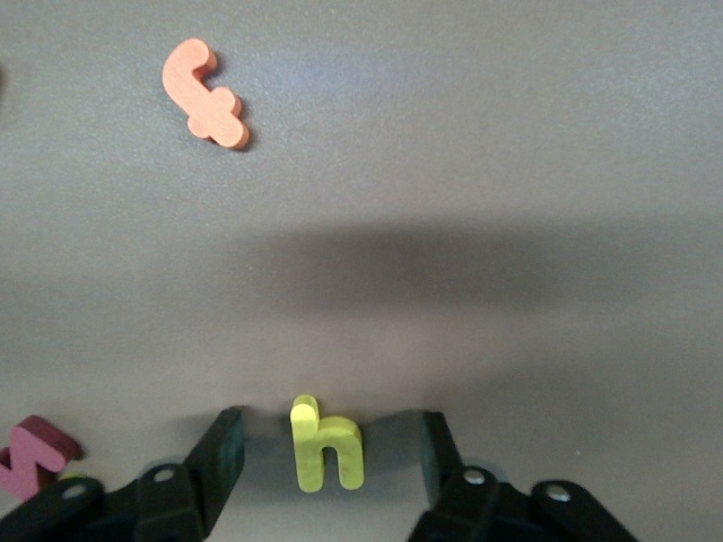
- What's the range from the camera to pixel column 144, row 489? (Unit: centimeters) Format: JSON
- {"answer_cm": 10.7}
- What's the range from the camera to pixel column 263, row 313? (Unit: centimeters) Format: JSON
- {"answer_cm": 14.7}
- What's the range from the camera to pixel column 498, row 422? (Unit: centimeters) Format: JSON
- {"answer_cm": 15.5}
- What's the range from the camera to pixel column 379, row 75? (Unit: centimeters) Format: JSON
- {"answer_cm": 13.4}
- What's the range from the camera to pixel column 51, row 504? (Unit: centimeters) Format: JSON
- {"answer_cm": 9.9}
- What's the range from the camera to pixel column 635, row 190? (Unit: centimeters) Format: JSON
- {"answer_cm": 14.1}
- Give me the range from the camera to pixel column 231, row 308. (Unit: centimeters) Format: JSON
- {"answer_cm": 14.7}
